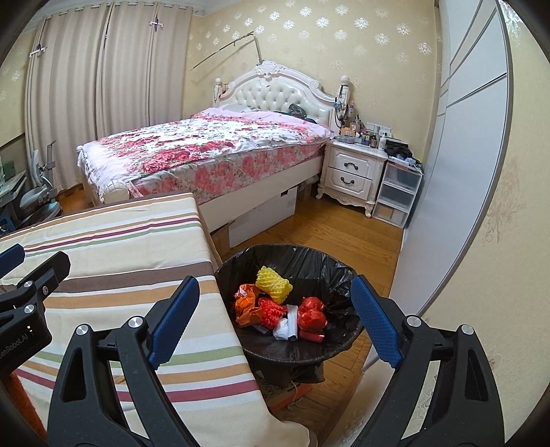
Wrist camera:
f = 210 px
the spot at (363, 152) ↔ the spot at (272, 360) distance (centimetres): 164.2
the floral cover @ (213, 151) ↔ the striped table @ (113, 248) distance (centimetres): 68.3
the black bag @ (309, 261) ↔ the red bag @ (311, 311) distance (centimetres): 11.1
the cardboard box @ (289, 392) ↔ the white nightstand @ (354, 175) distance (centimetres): 160.4
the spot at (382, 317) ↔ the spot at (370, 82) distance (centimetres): 221.4
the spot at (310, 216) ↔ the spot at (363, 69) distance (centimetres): 156.1
